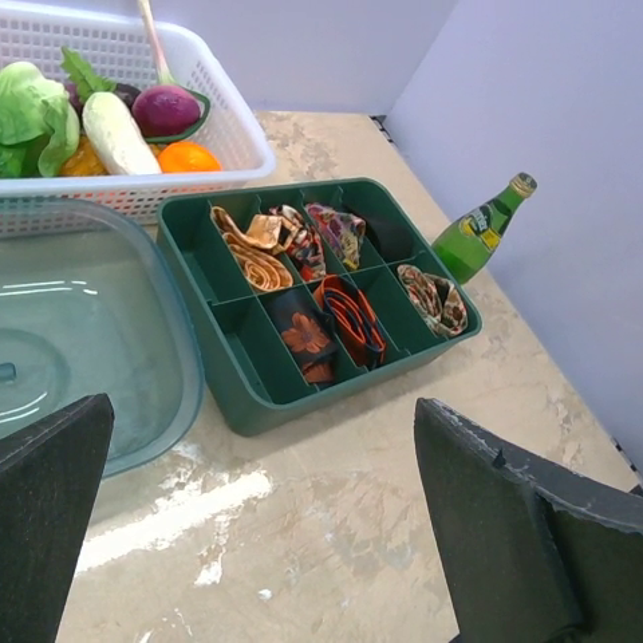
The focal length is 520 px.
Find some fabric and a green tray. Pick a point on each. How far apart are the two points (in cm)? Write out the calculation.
Fabric: at (434, 295), depth ≈ 60.1 cm
Green tray: at (256, 361), depth ≈ 51.8 cm
Gap in the image plane ≈ 21.1 cm
Depth gap = 60.1 − 51.8 = 8.3 cm
Total distance = √(gap in the image plane² + depth gap²) = √(21.1² + 8.3²) = 22.7 cm
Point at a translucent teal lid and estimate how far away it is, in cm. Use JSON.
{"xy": [3, 311], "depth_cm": 45.9}
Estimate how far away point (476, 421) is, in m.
0.609
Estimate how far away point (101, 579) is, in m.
0.377
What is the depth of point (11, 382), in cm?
42.8
